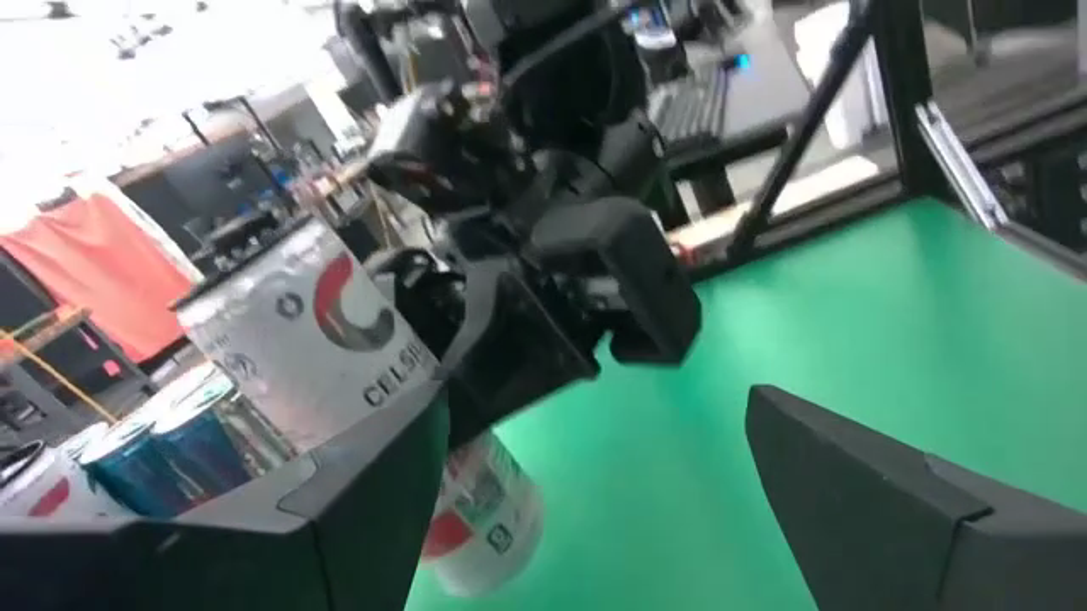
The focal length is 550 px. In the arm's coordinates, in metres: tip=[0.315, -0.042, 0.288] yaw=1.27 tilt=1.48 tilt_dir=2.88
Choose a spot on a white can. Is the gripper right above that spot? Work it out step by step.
White can: pixel (292, 321)
Spot straight below the gripper: below the image
Error right in the image ≈ -0.085 m
Error up in the image ≈ 0.058 m
Image right, in the arm's axes = (cos(yaw), sin(yaw)) = (cos(1.27), sin(1.27)) = (0.296, 0.955)
Image up, in the arm's axes = (-sin(yaw), cos(yaw)) = (-0.955, 0.296)
Move = error right · image right + error up · image up = -0.085 · (0.296, 0.955) + 0.058 · (-0.955, 0.296) = (-0.081, -0.064) m
Target = tip + move = (0.315, -0.042) + (-0.081, -0.064) = (0.234, -0.106) m
Distance to move = √((-0.081)² + (-0.064)²) = 0.103 m
Lined up (within 0.02 m)? 0.103 ≥ 0.02, so no
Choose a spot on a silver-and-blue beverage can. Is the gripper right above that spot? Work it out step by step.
Silver-and-blue beverage can: pixel (123, 459)
Spot straight below the gripper: below the image
Error right in the image ≈ -0.262 m
Error up in the image ≈ 0.129 m
Image right, in the arm's axes = (cos(yaw), sin(yaw)) = (cos(1.27), sin(1.27)) = (0.296, 0.955)
Image up, in the arm's axes = (-sin(yaw), cos(yaw)) = (-0.955, 0.296)
Move = error right · image right + error up · image up = -0.262 · (0.296, 0.955) + 0.129 · (-0.955, 0.296) = (-0.201, -0.212) m
Target = tip + move = (0.315, -0.042) + (-0.201, -0.212) = (0.114, -0.254) m
Distance to move = √((-0.201)² + (-0.212)²) = 0.292 m
Lined up (within 0.02 m)? 0.292 ≥ 0.02, so no
